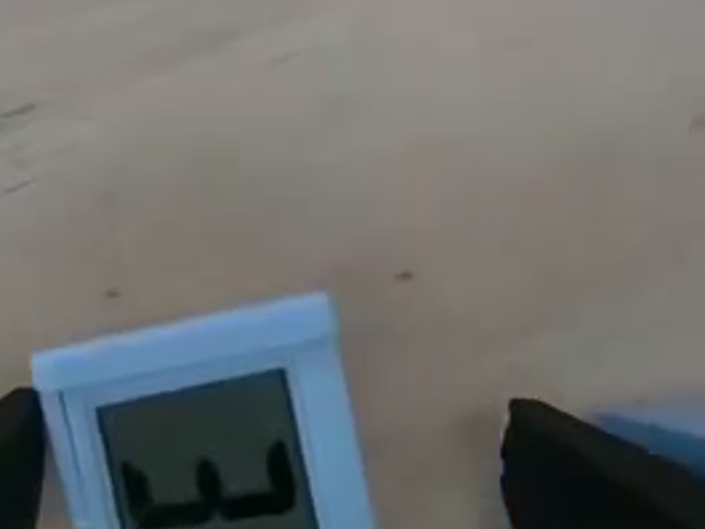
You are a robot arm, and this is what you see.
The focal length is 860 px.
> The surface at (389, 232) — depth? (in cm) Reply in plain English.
Somewhere near 11.3 centimeters.
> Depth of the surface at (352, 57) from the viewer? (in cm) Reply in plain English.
11.2 centimeters.
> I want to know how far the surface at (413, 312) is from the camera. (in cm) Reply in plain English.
I'd estimate 11.3 centimeters.
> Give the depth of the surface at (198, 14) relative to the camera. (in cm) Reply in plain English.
That's 10.7 centimeters.
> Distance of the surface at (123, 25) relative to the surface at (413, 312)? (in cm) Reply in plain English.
5.1 centimeters
